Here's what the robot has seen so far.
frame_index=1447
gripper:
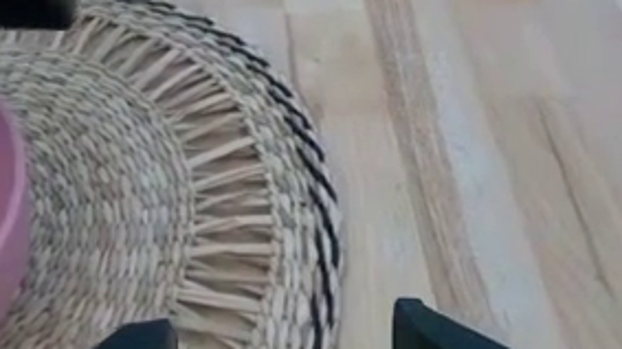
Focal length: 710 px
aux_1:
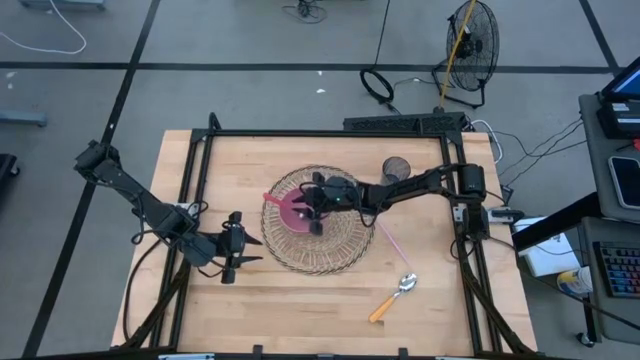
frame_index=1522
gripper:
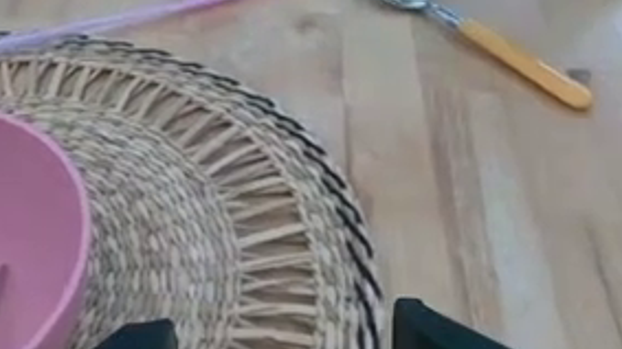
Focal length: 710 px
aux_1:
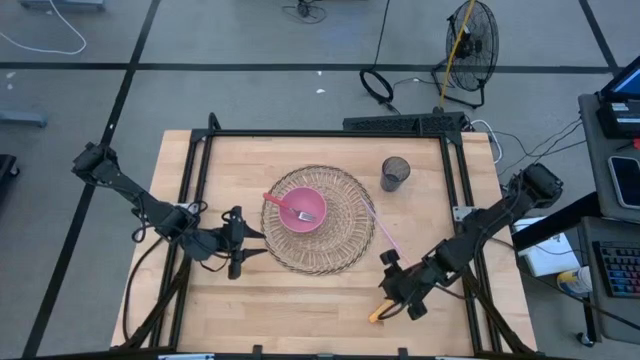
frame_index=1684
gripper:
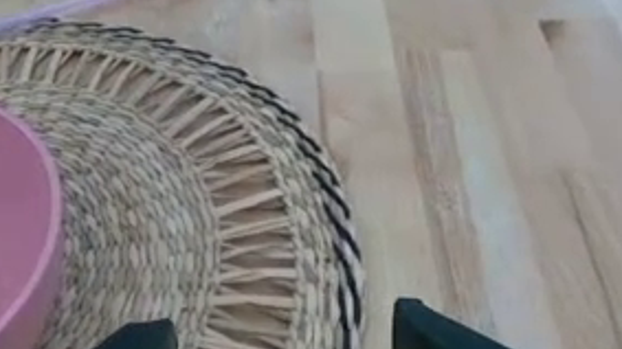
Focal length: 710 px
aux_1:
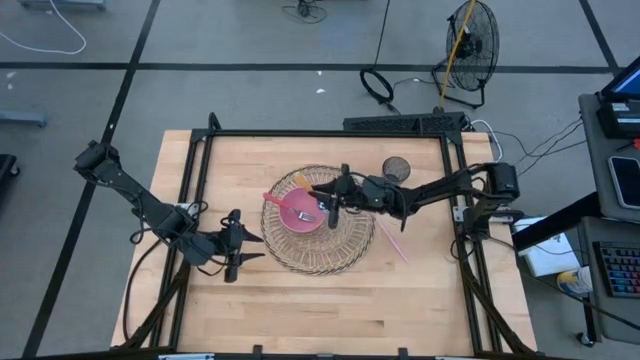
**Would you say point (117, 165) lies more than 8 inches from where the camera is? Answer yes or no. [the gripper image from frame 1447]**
Yes.

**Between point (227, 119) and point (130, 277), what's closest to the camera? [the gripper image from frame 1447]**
point (130, 277)

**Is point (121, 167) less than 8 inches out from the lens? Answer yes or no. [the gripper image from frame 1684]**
No.

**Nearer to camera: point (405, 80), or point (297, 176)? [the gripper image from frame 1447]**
point (297, 176)

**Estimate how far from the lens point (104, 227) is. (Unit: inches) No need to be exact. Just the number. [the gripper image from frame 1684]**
13

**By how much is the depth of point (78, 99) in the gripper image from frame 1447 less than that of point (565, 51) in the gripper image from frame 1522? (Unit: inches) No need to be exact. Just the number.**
5

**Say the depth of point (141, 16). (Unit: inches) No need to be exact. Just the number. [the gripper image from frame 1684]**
18

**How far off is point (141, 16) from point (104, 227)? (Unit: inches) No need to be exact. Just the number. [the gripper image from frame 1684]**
7

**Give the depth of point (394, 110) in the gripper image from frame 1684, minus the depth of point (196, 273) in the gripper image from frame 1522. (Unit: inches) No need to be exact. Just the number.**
3

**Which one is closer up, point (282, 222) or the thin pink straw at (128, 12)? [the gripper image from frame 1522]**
point (282, 222)

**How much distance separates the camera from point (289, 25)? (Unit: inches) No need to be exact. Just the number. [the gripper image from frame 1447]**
16

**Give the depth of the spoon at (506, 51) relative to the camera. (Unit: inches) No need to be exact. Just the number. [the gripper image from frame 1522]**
18

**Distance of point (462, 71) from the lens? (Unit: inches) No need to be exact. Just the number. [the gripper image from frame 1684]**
17

